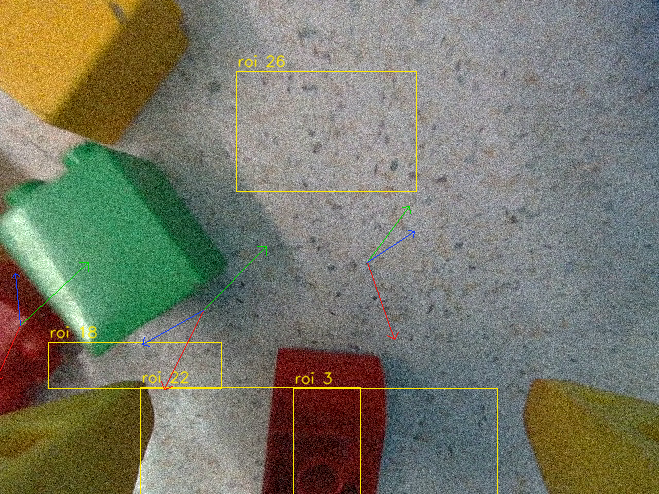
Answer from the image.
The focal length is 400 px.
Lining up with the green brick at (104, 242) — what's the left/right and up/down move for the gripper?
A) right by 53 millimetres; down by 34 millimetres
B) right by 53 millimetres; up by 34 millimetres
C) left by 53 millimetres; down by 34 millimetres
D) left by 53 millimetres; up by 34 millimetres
D)
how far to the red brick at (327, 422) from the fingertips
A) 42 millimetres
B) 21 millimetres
B)
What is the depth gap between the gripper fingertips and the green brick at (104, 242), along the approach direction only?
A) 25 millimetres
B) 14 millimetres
B)
